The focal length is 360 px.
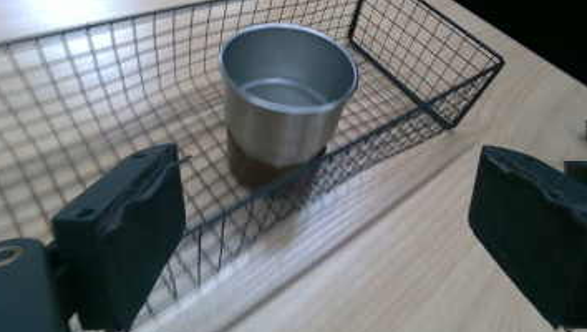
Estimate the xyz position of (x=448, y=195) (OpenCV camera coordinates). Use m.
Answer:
(0.122, 0.023, 0.279)

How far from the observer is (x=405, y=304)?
22.0 centimetres

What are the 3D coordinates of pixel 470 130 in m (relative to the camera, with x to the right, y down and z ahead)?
(0.165, -0.033, 0.330)

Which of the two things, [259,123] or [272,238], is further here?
[272,238]

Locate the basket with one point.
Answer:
(417,112)

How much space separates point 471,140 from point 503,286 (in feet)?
0.447

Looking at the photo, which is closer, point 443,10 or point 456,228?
point 456,228

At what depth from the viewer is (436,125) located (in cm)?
32.6

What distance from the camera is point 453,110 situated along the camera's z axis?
0.337 m

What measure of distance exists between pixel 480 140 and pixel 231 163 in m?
0.227

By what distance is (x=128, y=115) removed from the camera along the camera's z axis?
0.272 m

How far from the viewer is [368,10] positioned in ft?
1.384

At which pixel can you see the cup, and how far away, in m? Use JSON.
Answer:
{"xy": [286, 95], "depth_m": 0.240}

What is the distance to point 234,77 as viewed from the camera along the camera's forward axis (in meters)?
0.229

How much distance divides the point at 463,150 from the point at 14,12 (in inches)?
16.21

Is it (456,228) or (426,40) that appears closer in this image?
(456,228)

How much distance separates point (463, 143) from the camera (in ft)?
1.040

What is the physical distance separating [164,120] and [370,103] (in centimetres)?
17.6

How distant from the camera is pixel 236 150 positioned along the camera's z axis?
0.230m
